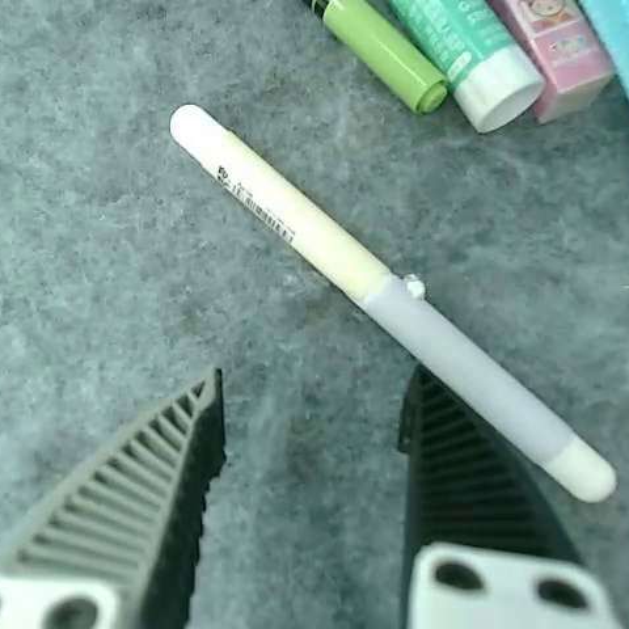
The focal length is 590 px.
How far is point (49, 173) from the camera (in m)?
0.170
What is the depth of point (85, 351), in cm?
15.8
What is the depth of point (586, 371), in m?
0.148
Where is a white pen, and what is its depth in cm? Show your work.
Position in the image: (389, 302)
Endpoints: (180, 108), (611, 492)
Apparent span = sqrt((611 - 180)^2 + (492 - 108)^2) = 577 px
Real span: about 14.6 cm
Depth = focal length * real span / apparent span = 590 * 14.6 / 577 = 14.9 cm
